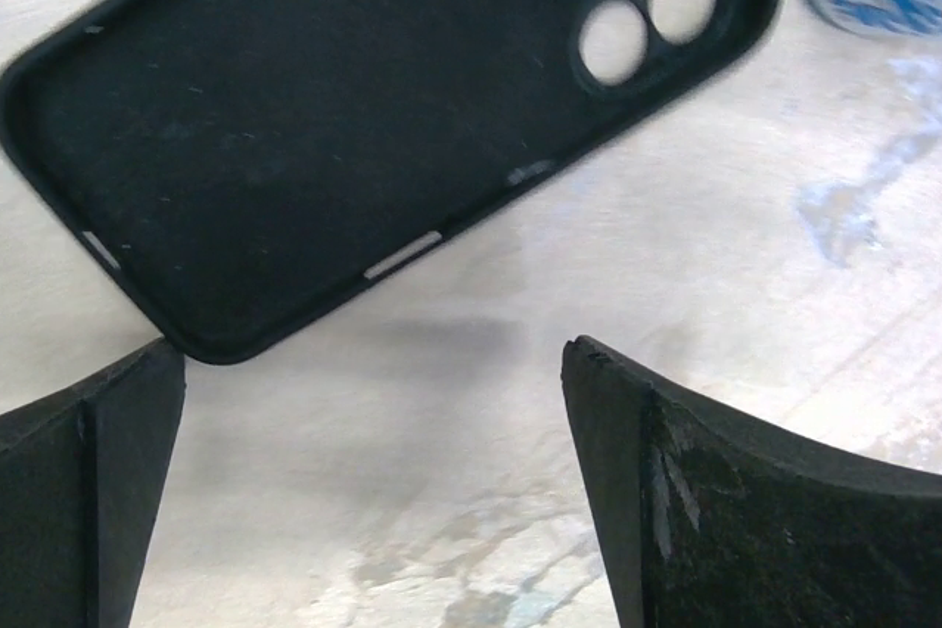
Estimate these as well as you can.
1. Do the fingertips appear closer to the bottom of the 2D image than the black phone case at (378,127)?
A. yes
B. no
A
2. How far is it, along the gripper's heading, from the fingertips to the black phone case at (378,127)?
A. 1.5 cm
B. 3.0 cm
B
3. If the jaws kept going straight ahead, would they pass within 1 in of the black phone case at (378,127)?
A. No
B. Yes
A
